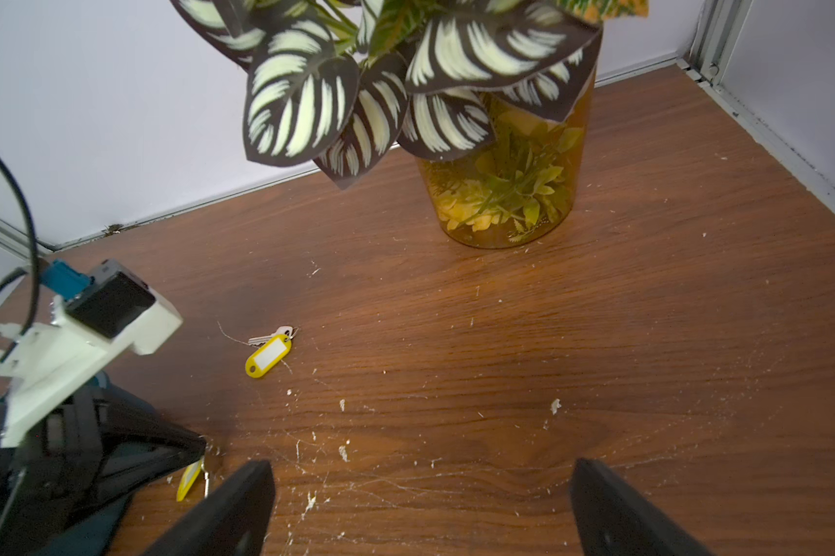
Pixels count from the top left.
Which of the potted plant and the yellow tag is closer to the fingertips?
the potted plant

